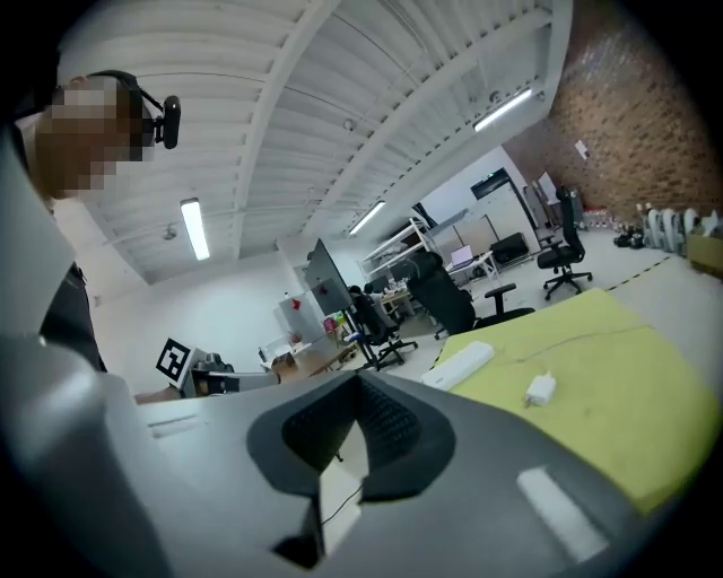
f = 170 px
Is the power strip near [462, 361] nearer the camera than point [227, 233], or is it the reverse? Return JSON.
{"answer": "power strip near [462, 361]"}

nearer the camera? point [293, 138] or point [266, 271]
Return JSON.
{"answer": "point [293, 138]"}

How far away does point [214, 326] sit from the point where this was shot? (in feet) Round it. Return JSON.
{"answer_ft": 7}

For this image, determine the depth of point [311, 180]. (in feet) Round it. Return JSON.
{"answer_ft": 7}

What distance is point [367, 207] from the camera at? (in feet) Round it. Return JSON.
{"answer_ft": 13}

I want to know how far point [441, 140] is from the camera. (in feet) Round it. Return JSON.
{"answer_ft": 8}

